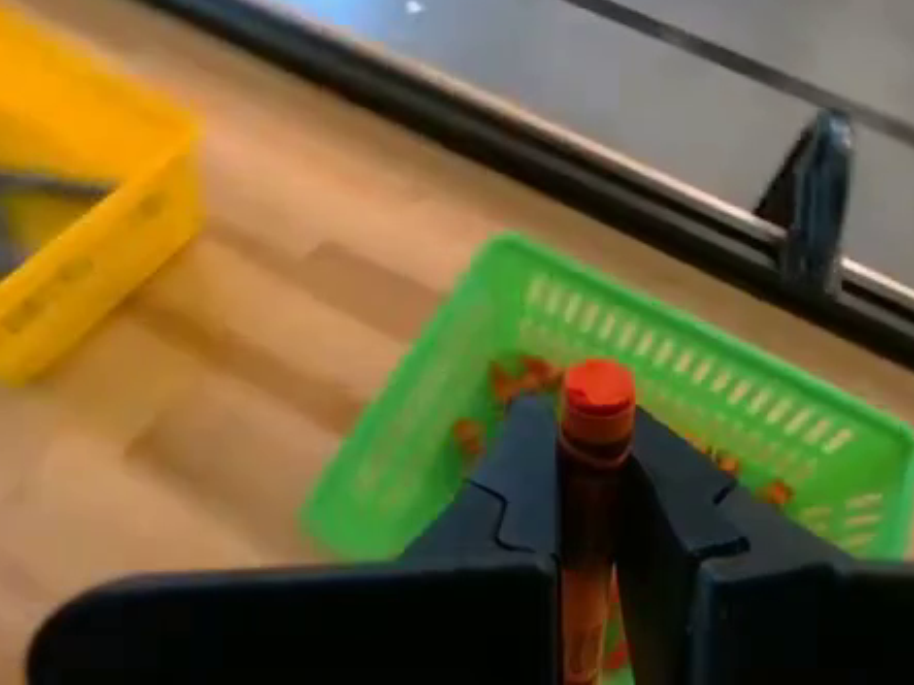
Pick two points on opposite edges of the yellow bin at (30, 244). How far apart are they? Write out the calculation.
Real size ~ 13.5 cm
Edges: (30, 19), (30, 376)
Size in the image = 376 - 19 = 357 px
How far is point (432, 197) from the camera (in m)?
0.304
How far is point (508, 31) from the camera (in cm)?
142.3
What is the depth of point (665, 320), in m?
0.218
